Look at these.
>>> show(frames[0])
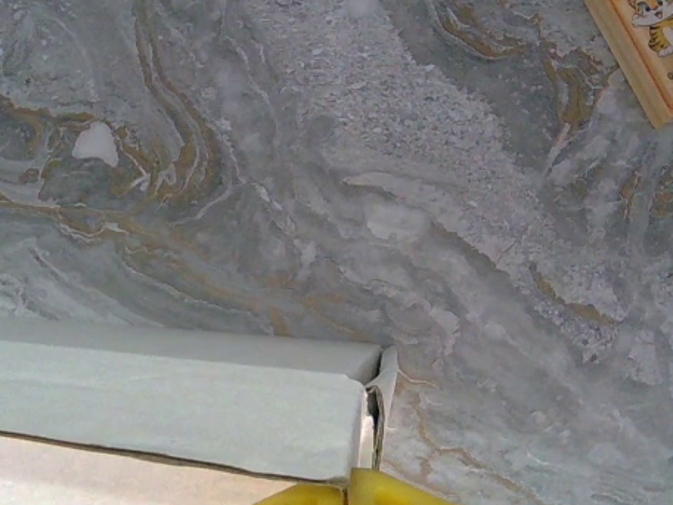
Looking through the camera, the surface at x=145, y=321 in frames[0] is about 24.0 centimetres away.
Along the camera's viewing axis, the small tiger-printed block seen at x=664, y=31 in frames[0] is 21.3 centimetres out.
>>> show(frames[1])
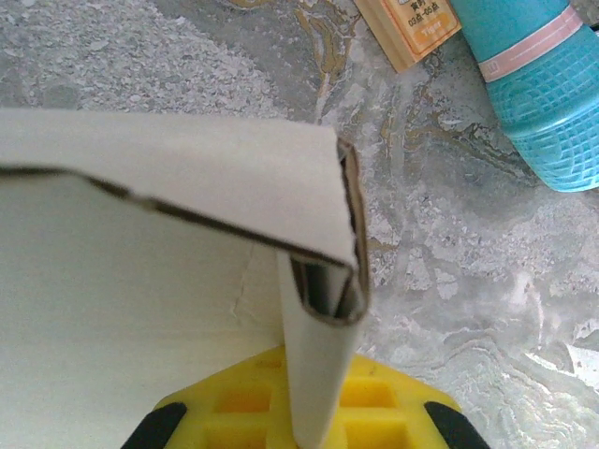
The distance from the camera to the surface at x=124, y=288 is 11.6 centimetres.
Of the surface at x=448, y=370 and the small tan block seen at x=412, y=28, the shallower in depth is the small tan block seen at x=412, y=28.
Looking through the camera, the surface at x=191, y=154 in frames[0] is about 24.5 centimetres away.
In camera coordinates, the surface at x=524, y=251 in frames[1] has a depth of 18.6 centimetres.
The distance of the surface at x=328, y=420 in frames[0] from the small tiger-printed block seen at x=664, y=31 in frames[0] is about 20.4 centimetres.
